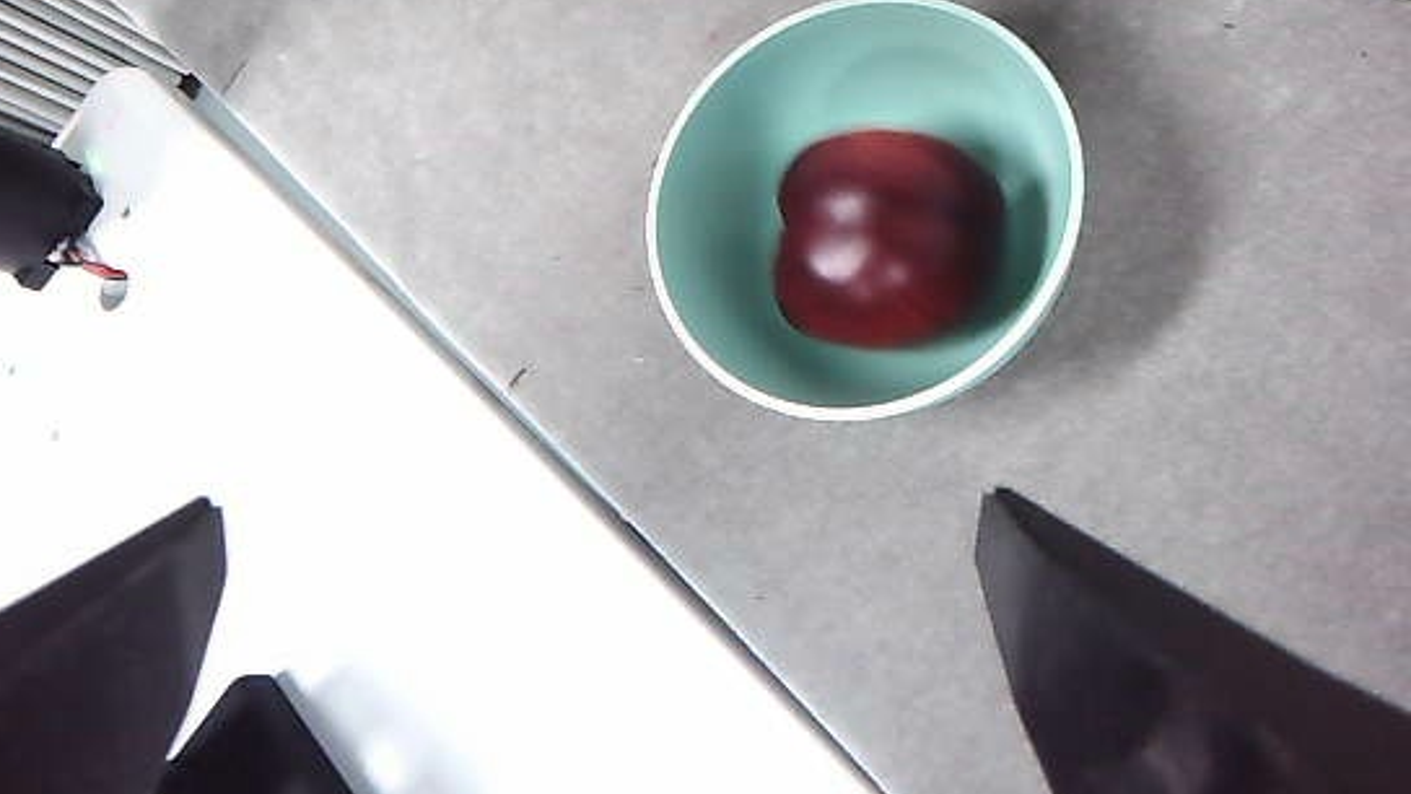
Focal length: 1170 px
Q: Width of the plum please. Tell me briefly.
A: The width across the plum works out to 5.8 cm.
Q: how far apart the bowl seen at column 893, row 50 and the plum seen at column 885, row 240
Answer in a sentence.
A: Going straight from the bowl to the plum covers 6.7 cm.
Q: Tell me the distance between the camera and the bowl. Answer in a sentence.
A: Along the camera's viewing axis, the bowl is 34.4 cm out.
Q: How far into the scene is the plum, counting from the camera? Tell me briefly.
A: From the lens, the plum is about 30.8 cm away.
